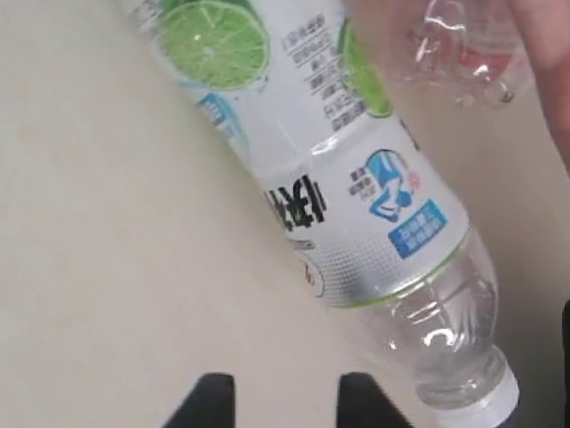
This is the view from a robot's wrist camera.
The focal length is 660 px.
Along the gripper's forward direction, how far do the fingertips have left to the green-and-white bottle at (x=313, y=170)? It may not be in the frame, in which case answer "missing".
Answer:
For the fingertips to be even with the green-and-white bottle at (x=313, y=170), the arm must advance 11.7 centimetres.
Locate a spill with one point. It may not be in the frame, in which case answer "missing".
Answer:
missing
